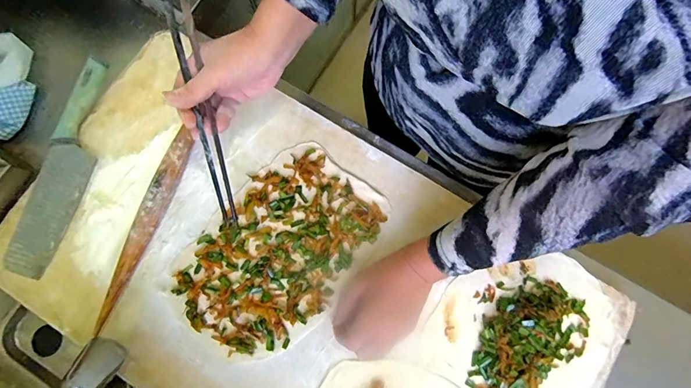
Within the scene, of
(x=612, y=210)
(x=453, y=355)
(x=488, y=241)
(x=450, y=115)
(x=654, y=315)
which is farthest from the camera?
(x=654, y=315)

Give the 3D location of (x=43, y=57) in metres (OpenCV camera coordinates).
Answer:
(-0.450, -0.203, 0.518)

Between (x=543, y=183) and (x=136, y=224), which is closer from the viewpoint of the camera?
(x=543, y=183)

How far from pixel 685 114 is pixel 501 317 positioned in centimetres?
27.9

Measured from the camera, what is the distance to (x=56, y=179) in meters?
0.445

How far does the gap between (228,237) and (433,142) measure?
277mm

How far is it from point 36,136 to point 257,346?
0.448 meters

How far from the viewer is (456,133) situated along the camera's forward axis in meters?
0.376

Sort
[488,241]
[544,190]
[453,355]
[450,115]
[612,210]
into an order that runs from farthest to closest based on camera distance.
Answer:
[453,355] > [450,115] > [488,241] > [544,190] > [612,210]

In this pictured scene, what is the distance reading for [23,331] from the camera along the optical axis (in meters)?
0.454

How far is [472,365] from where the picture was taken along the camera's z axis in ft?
1.317

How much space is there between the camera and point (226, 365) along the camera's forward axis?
0.405 m

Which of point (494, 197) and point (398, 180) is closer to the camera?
point (494, 197)

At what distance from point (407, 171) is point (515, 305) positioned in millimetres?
203

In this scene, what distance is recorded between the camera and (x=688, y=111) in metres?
0.196

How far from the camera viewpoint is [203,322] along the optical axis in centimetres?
41.3

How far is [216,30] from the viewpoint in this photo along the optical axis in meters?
0.595

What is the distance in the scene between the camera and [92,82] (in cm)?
45.8

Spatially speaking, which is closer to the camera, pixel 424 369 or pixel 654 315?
pixel 424 369

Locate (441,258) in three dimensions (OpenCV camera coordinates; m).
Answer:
(0.097, 0.065, 0.354)

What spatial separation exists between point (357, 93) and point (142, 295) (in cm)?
80.4

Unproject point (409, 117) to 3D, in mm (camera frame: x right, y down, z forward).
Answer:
(78, -93, 421)

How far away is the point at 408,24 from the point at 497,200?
6.71 inches
